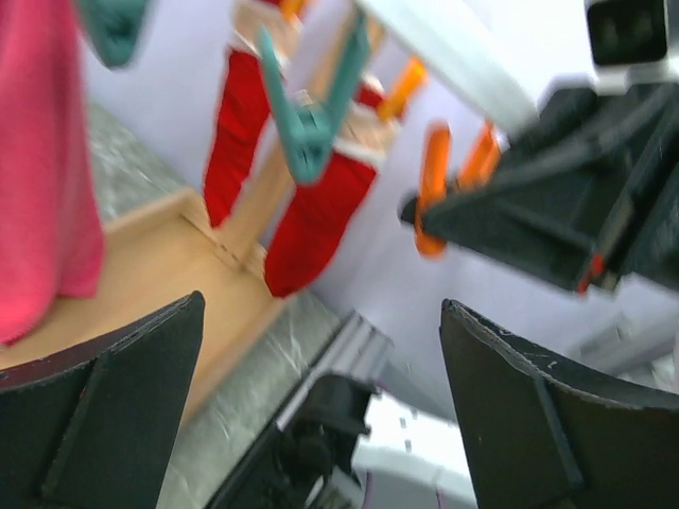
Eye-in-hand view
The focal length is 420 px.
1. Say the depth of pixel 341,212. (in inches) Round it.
It's about 17 in away.
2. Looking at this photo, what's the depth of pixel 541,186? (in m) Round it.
That's 0.18 m.
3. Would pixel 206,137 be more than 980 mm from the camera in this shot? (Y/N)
N
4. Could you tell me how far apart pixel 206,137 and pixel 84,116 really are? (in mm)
Best guess: 376 mm.
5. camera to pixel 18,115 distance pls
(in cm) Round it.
Around 29 cm.
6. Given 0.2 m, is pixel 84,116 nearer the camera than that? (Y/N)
N
